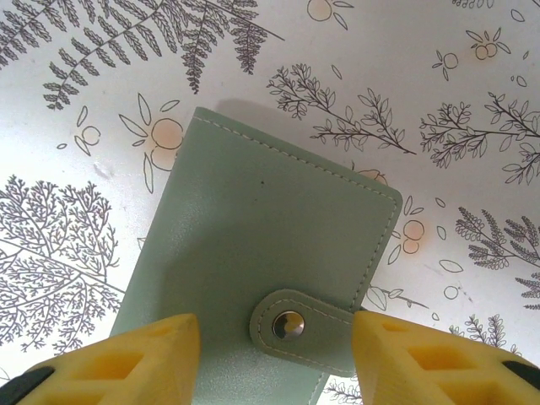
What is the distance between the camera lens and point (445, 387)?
0.06 metres

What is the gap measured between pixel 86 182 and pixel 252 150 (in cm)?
5.8

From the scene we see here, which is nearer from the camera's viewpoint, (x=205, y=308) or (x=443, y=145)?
(x=205, y=308)

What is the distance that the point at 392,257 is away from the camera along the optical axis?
12.8 cm

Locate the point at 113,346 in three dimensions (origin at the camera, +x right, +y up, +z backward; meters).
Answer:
(-0.035, -0.032, -0.072)

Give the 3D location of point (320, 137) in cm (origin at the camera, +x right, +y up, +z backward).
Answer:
(1.7, 2.3, -11.7)

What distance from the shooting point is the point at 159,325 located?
0.270 ft

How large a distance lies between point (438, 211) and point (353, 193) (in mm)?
46

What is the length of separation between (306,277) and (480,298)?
84mm

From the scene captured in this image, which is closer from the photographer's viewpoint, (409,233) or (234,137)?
(234,137)

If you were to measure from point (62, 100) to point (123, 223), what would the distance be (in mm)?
44

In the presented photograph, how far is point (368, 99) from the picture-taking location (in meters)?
0.12

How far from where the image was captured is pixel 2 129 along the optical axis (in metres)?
0.10

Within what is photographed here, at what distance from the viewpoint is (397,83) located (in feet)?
0.39

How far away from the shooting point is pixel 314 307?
0.10 meters

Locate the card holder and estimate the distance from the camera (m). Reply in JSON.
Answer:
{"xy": [262, 245], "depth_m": 0.100}

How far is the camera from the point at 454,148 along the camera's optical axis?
0.12m
